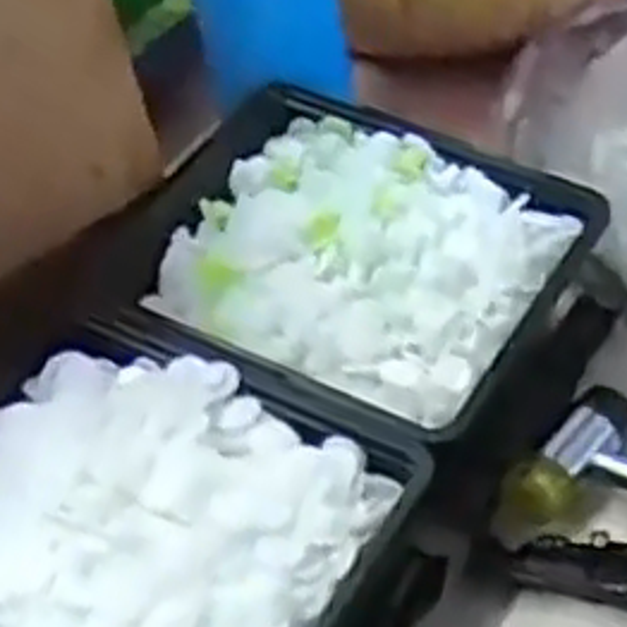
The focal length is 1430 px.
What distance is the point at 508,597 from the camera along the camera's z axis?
489 mm

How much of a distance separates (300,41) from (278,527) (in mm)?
274

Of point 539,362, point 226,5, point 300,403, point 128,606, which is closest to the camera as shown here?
point 128,606

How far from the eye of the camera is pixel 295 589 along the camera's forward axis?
1.462 ft

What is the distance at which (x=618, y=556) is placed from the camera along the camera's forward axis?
1.604 feet

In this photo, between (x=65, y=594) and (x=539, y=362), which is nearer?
(x=65, y=594)

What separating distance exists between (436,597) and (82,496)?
13.1 cm

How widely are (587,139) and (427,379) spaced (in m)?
0.14

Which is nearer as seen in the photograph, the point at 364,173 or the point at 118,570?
the point at 118,570

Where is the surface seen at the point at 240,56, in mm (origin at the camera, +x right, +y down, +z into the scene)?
(-34, -119, 659)

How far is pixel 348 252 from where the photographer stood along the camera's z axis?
0.55 m

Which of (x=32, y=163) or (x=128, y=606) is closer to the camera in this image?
(x=128, y=606)

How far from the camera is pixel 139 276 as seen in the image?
56.4cm

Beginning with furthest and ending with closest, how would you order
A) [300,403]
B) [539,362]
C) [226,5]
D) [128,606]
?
[226,5], [539,362], [300,403], [128,606]

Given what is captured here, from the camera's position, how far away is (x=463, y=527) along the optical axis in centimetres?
52.7

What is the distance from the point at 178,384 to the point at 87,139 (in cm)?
11.2

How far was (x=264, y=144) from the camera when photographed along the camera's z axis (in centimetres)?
59.6

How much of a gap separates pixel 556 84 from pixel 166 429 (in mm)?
299

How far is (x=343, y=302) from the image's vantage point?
1.778 ft

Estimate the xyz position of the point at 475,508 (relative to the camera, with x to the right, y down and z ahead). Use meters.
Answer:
(0.060, 0.072, 0.529)

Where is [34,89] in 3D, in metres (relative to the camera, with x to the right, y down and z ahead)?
(-0.103, -0.082, 0.525)

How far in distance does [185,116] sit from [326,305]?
253mm

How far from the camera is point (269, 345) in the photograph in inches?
20.44
